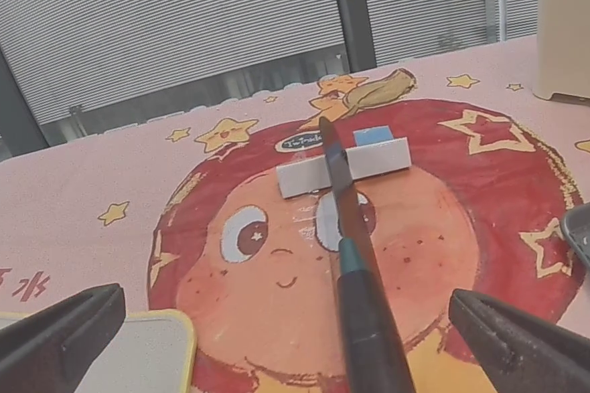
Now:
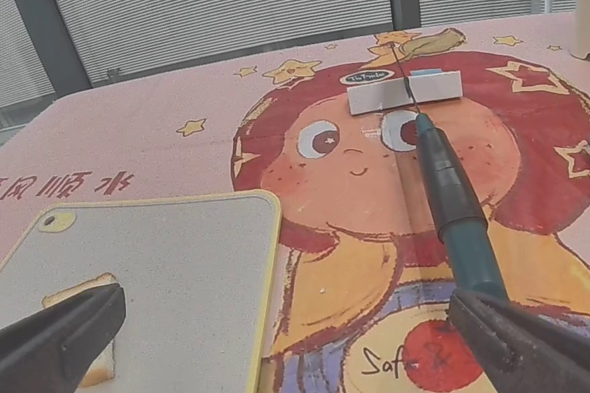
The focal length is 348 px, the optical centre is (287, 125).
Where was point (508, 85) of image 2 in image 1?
[464, 144]
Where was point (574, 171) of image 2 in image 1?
[543, 267]
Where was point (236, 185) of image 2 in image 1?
[150, 301]
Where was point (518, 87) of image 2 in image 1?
[475, 146]
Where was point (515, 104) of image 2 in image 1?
[473, 171]
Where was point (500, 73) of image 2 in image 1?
[455, 128]
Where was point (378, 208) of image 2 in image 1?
[306, 337]
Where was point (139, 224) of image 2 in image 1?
hidden
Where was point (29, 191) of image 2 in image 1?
out of view
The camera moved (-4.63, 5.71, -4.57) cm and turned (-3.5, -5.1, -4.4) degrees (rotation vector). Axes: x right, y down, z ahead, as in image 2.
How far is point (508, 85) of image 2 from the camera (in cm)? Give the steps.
Same point in image 1: (464, 144)
Lens distortion: too large to triangulate
Estimated depth ≈ 33.8 cm
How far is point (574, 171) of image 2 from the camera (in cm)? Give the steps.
Same point in image 1: (543, 267)
Lens distortion: too large to triangulate
Estimated depth ≈ 21.5 cm
